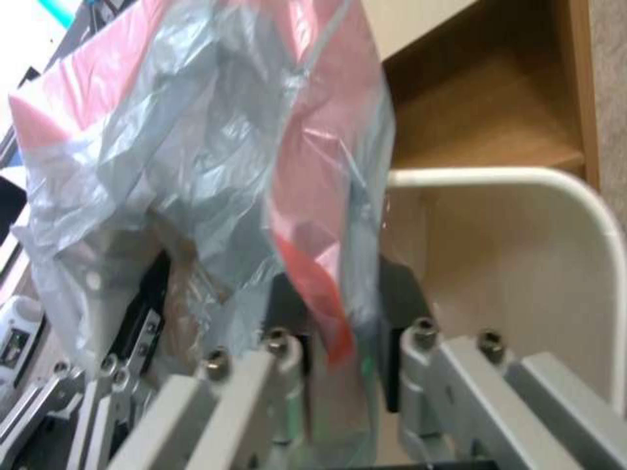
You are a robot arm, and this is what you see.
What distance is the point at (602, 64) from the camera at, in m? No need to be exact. That's 0.50 m.
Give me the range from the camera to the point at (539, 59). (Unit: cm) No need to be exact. It's 47 cm away.
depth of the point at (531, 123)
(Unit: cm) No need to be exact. I'd estimate 44 cm.
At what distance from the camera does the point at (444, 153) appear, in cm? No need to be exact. It's roughly 52 cm from the lens.
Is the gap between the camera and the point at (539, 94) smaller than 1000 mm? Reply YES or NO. YES
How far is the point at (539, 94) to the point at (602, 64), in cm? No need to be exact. About 15 cm.
